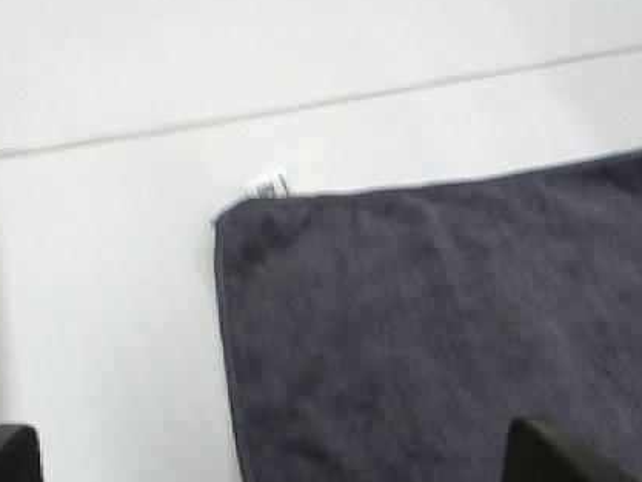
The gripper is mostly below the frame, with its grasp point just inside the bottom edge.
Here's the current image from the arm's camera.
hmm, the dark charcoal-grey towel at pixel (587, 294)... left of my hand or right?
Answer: Right.
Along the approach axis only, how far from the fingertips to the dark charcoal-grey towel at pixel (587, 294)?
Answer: 0.264 meters.
